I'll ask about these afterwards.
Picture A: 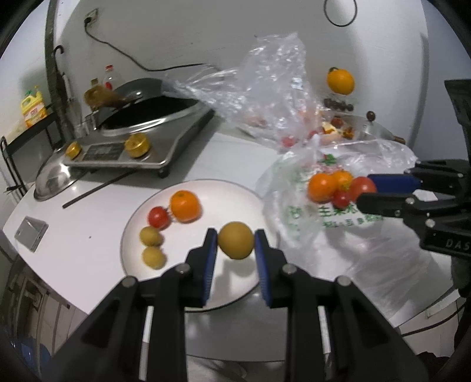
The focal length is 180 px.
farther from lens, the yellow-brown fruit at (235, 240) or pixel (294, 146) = pixel (294, 146)
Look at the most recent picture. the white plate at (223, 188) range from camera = 25 cm
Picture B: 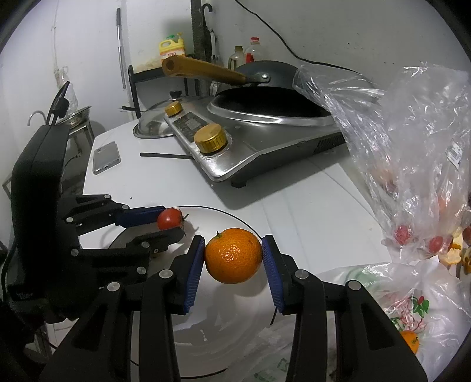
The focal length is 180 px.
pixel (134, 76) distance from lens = 65 cm
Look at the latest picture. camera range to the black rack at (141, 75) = 67 cm
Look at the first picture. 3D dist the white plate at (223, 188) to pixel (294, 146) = 20 cm
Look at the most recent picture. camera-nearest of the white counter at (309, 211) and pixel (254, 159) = pixel (254, 159)
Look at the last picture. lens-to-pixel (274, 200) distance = 25 cm
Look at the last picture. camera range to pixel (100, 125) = 111 cm
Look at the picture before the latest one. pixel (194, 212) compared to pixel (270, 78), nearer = pixel (194, 212)
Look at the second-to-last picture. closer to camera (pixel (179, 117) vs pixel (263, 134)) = pixel (179, 117)
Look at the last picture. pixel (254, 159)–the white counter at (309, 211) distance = 11 cm
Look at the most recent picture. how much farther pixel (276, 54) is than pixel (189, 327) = 40 cm
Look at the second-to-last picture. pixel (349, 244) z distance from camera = 19 cm
